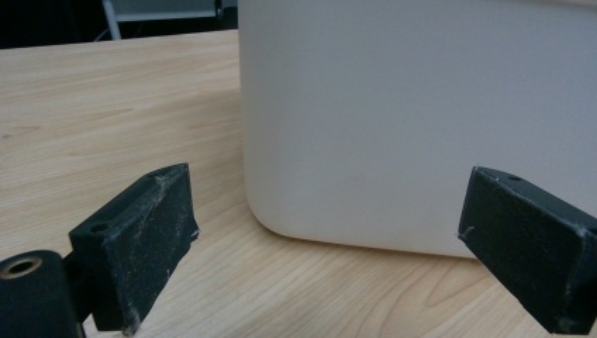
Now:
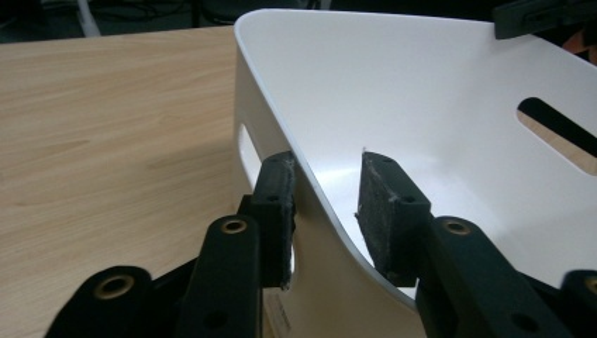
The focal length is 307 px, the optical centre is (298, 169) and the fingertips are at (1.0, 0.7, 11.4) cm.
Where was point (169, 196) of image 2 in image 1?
[210, 148]
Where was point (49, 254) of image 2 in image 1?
[99, 191]
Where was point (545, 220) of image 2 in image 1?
out of view
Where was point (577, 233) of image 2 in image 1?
out of view
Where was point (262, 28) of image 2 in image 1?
out of view
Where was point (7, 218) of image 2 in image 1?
[61, 164]
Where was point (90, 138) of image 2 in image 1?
[135, 107]
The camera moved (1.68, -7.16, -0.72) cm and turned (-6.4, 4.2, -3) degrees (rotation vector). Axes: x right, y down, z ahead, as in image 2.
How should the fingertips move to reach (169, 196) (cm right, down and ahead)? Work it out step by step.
Same point in image 1: (210, 148)
Lens distortion: small
Corrected for the turn = (210, 148) rotated by (6.4, -4.2, 3) degrees = (186, 107)
Disparity in y = 107 - 196 = -89 px
Pixels from centre = 107 - 169 = -62 px
Depth = (focal length * move down - pixels from centre * move ahead) / disparity = (307 * (-7.16) - (-62) * (-0.72)) / (-89) = (-2198.12 - 44.64) / (-89) = -2242.76 / (-89) = 25.2 cm
Right of the camera = (x - centre x) * depth / focal length = (169 - 298) * 25.2 / 307 = -10.6 cm
Down from the camera = (y - centre y) * depth / focal length = (196 - 169) * 25.2 / 307 = 2.2 cm
Offset = (right, down, depth) - fingertips = (-10.6, 2.2, 25.2) - (1.0, 0.7, 11.4) = (-11.6, 1.5, 13.8) cm
Between the fingers? no
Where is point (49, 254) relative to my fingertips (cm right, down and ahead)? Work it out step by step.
Same point in image 1: (99, 191)
Lens distortion: small
Corrected for the turn = (99, 191) rotated by (6.4, -4.2, 3) degrees = (65, 145)
Disparity in y = 145 - 254 = -109 px
Pixels from centre = 145 - 169 = -24 px
Depth = (focal length * move down - pixels from centre * move ahead) / disparity = (307 * (-7.16) - (-24) * (-0.72)) / (-109) = (-2198.12 - 17.28) / (-109) = -2215.4 / (-109) = 20.3 cm
Right of the camera ~ -16.6 cm
Down from the camera ~ 5.7 cm
Offset = (right, down, depth) - fingertips = (-16.6, 5.7, 20.3) - (1.0, 0.7, 11.4) = (-17.6, 5.0, 8.9) cm
Between the fingers? no
